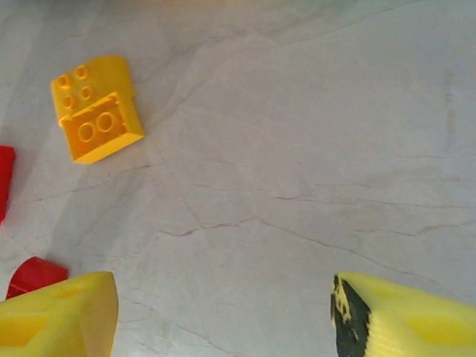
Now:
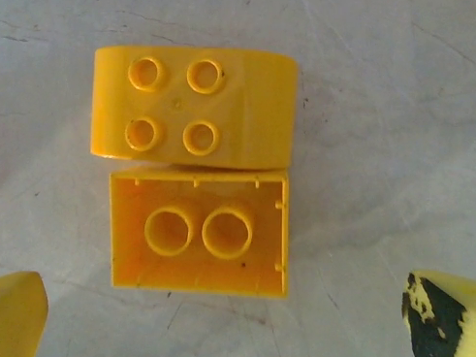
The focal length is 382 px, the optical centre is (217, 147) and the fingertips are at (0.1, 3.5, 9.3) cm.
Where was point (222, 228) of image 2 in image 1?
[103, 121]
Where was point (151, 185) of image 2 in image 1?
[76, 118]
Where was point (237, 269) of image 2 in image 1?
[112, 132]
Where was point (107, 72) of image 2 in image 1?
[53, 89]
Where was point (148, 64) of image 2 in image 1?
[63, 78]
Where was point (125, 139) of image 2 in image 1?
[63, 106]
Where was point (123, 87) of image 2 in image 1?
[58, 90]
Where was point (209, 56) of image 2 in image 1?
[81, 65]
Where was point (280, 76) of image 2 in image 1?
[110, 62]
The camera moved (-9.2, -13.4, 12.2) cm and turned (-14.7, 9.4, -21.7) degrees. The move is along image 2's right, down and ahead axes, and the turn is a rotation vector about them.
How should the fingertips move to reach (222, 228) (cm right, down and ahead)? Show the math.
Match in image 1: (103, 121)
Lens distortion: small
With the camera's turn undone = (103, 121) rotated by (14.7, -9.4, 21.7) degrees = (62, -45)
Shift in y = -45 - 228 = -273 px
Pixels from centre = -45 - 147 = -192 px
Depth = (focal length * move down - pixels from centre * move ahead) / shift = (382 * (-13.4) - (-192) * 12.2) / (-273) = (-5118.8 - (-2342.4)) / (-273) = -2776.4 / (-273) = 10.2 cm
Right of the camera = (x - centre x) * depth / focal length = (222 - 217) * 10.2 / 382 = 0.1 cm
Down from the camera = (y - centre y) * depth / focal length = (228 - 147) * 10.2 / 382 = 2.2 cm
From the fingertips = (right, down, depth) - fingertips = (0.1, 2.2, 10.2) - (0.1, 3.5, 9.3) = (0.0, -1.3, 0.9) cm
Between the fingers? maybe
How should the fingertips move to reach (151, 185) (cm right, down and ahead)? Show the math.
Match in image 1: (76, 118)
Lens distortion: small
With the camera's turn undone = (76, 118) rotated by (14.7, -9.4, 21.7) degrees = (31, -62)
Shift in y = -62 - 185 = -247 px
Pixels from centre = -62 - 147 = -209 px
Depth = (focal length * move down - pixels from centre * move ahead) / shift = (382 * (-13.4) - (-209) * 12.2) / (-247) = (-5118.8 - (-2549.8)) / (-247) = -2569 / (-247) = 10.4 cm
Right of the camera = (x - centre x) * depth / focal length = (151 - 217) * 10.4 / 382 = -1.8 cm
Down from the camera = (y - centre y) * depth / focal length = (185 - 147) * 10.4 / 382 = 1.0 cm
From the fingertips = (right, down, depth) - fingertips = (-1.8, 1.0, 10.4) - (0.1, 3.5, 9.3) = (-1.9, -2.5, 1.1) cm
Between the fingers? no
